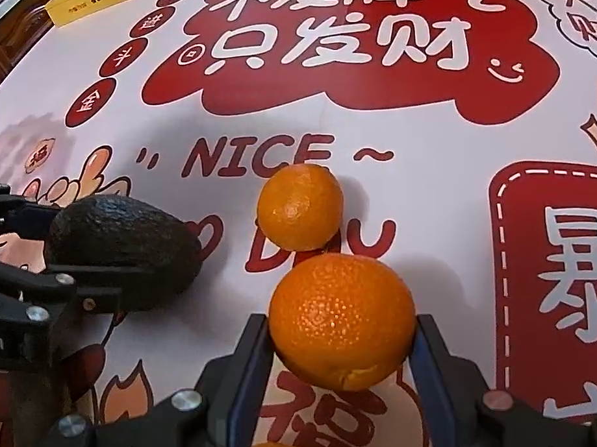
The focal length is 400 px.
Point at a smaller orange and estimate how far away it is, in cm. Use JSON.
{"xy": [301, 200], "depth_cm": 16.4}
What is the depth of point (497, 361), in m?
0.146
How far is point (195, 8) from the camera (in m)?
0.360
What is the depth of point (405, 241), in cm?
18.1
